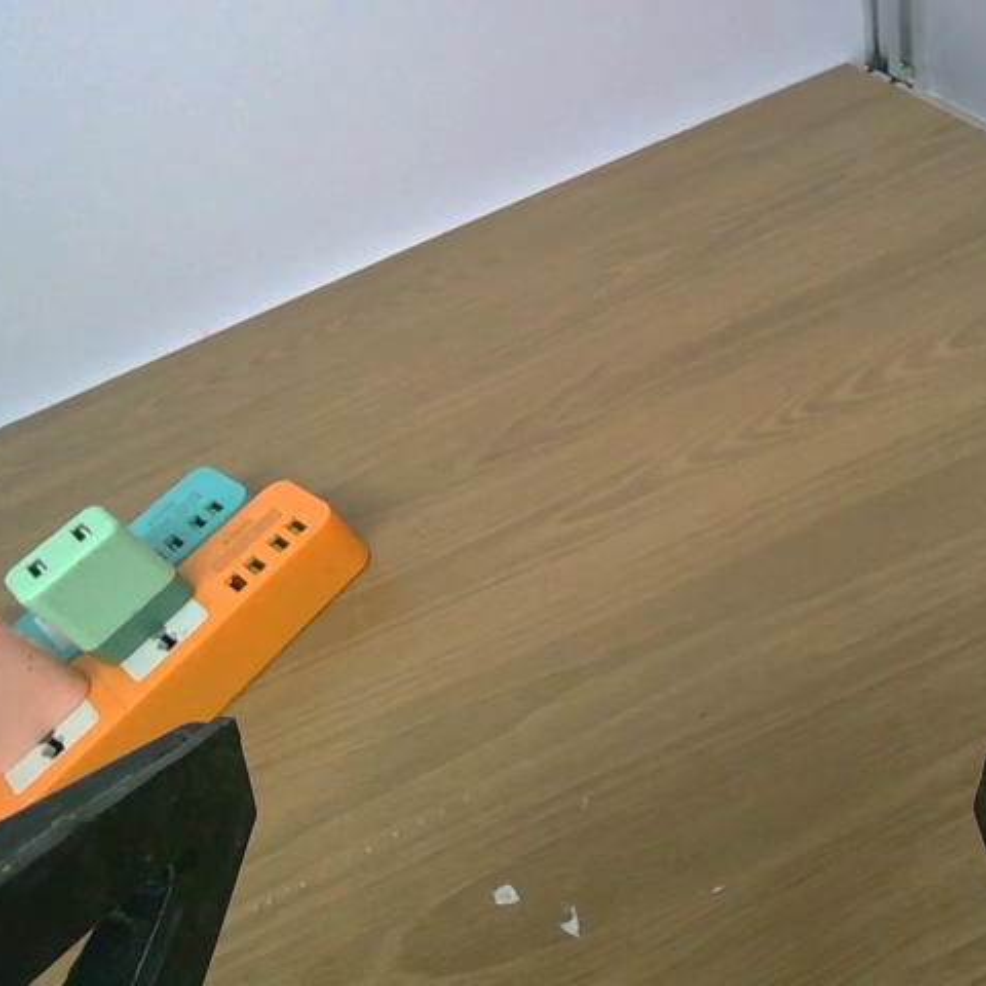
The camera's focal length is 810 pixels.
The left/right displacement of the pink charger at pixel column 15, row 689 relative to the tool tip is 8.1 inches to the left.
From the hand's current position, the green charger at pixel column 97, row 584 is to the left.
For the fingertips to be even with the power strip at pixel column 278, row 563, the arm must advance 7.8 inches.
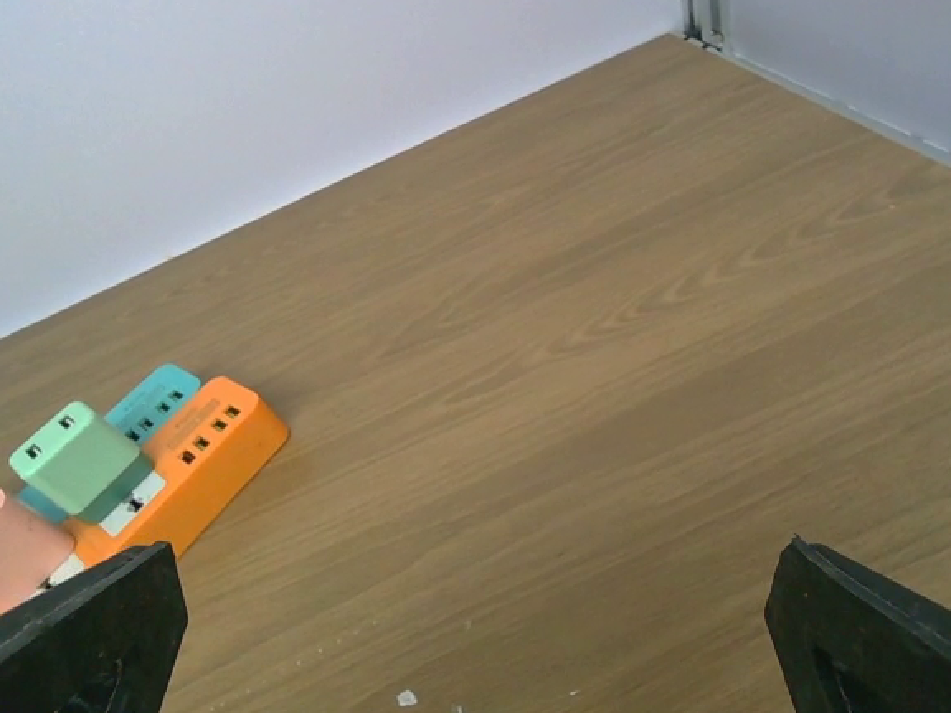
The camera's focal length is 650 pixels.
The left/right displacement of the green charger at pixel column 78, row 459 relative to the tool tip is 7.2 inches to the left.
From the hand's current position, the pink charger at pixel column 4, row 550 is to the left.
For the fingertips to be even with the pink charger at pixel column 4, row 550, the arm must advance 5.6 inches.
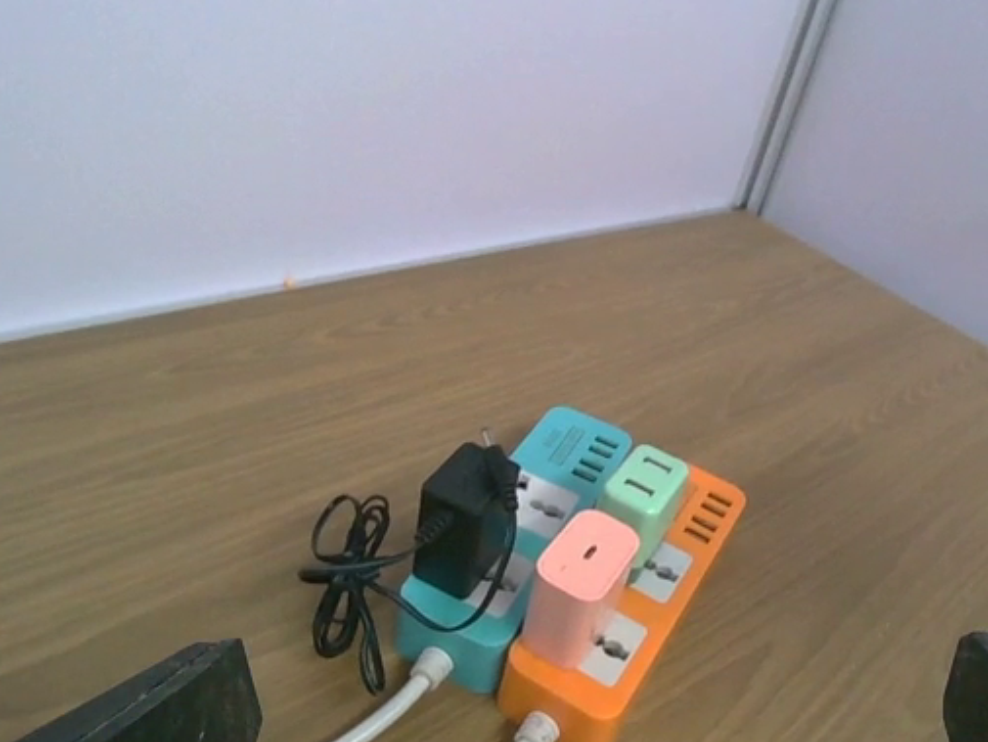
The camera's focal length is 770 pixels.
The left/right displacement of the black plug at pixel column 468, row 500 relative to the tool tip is 1.8 inches to the left.
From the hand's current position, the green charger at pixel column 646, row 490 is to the right.
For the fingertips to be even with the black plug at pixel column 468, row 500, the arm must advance 6.6 inches.
